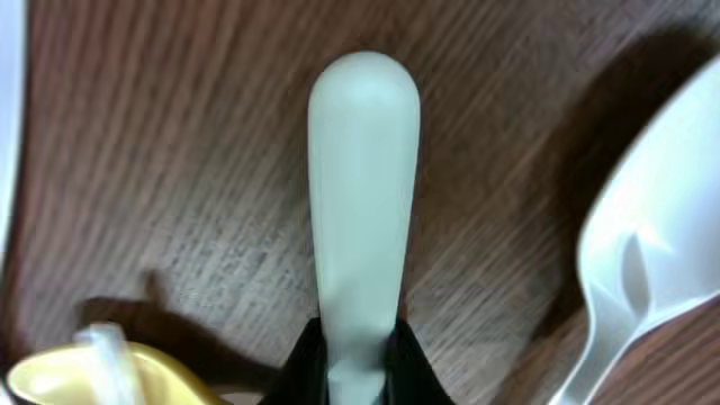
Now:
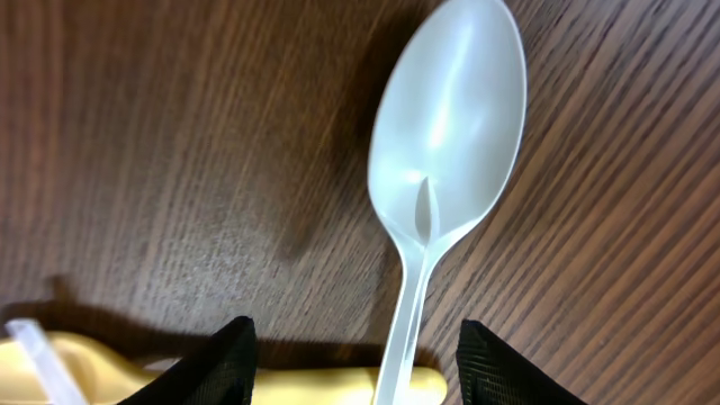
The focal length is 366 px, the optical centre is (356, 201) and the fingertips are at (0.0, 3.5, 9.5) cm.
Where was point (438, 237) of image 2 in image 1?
[649, 312]
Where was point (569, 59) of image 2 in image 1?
out of view
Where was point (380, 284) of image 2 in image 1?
[529, 348]
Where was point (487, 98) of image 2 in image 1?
out of view
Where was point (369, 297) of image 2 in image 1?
[510, 361]
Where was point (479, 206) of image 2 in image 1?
[704, 285]
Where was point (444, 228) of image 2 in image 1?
[661, 303]
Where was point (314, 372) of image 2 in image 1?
out of view
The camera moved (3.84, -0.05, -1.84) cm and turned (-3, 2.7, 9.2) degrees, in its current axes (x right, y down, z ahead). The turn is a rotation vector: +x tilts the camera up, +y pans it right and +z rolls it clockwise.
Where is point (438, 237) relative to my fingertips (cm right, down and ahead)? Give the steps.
Match in image 1: (649, 312)
Lens distortion: small
Corrected for the turn = (649, 312) rotated by (3, -2.7, -9.2) degrees = (630, 244)
Shift in x = 630 - 438 = 192 px
Pixels from centre = 630 - 356 = 274 px
Depth = (focal length * move right - pixels from centre * move ahead) / shift = (366 * 3.84 - 274 * (-1.84)) / 192 = (1405.44 - (-504.16)) / 192 = 1909.6 / 192 = 9.9 cm
Right of the camera = (x - centre x) * depth / focal length = (438 - 356) * 9.9 / 366 = 2.2 cm
Down from the camera = (y - centre y) * depth / focal length = (237 - 201) * 9.9 / 366 = 1.0 cm
From the fingertips = (right, down, depth) - fingertips = (2.2, 1.0, 9.9) - (0.0, 3.5, 9.5) = (2.2, -2.5, 0.4) cm
Between the fingers? no
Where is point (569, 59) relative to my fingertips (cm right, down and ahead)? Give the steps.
Match in image 1: out of view, so can't triangulate
Depth: about 9.2 cm
Right of the camera = (x - centre x) * depth / focal length = (569 - 356) * 9.2 / 366 = 5.4 cm
Down from the camera = (y - centre y) * depth / focal length = (59 - 201) * 9.2 / 366 = -3.6 cm
From the fingertips = (right, down, depth) - fingertips = (5.4, -3.6, 9.2) - (0.0, 3.5, 9.5) = (5.4, -7.1, -0.3) cm
Between the fingers? no
